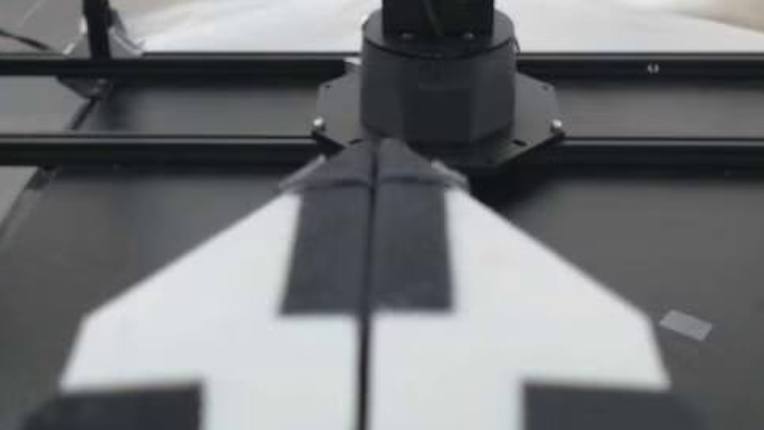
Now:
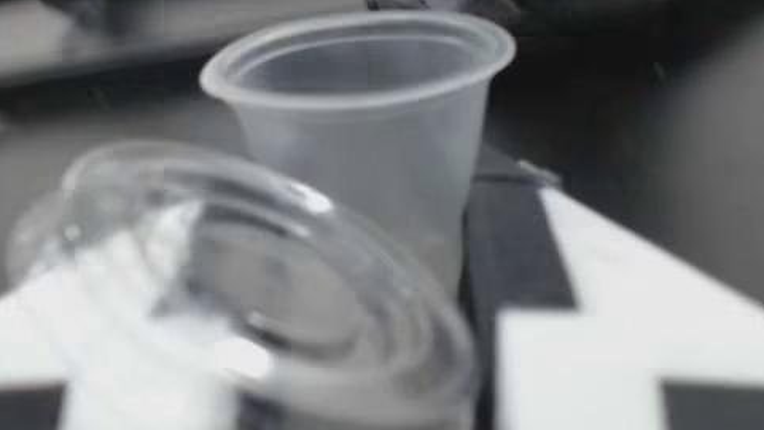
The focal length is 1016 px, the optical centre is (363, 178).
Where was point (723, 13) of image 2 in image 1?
[538, 172]
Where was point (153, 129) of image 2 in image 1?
[162, 201]
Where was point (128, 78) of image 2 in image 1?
[139, 159]
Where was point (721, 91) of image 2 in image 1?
[527, 226]
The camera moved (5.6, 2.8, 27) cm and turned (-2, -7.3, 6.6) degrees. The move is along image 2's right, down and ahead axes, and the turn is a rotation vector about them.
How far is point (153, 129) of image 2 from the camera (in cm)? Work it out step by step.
Same point in image 1: (162, 201)
Lens distortion: small
With the camera's turn undone = (162, 201) rotated by (2, 7.3, -6.6) degrees = (296, 181)
Parallax in x = 296 - 153 = 143 px
Pixels from centre = 296 - 363 = -67 px
Depth = (focal length × move right - pixels from centre × move ahead) / parallax = (1016 × 5.6 - (-67) × 27) / 143 = (5689.6 - (-1809)) / 143 = 7498.6 / 143 = 52.4 cm
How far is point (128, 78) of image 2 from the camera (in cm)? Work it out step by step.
Same point in image 1: (139, 159)
Lens distortion: small
With the camera's turn undone = (139, 159) rotated by (2, 7.3, -6.6) degrees = (269, 142)
Parallax in x = 269 - 128 = 141 px
Pixels from centre = 269 - 363 = -94 px
Depth = (focal length × move right - pixels from centre × move ahead) / parallax = (1016 × 5.6 - (-94) × 27) / 141 = (5689.6 - (-2538)) / 141 = 8227.6 / 141 = 58.4 cm
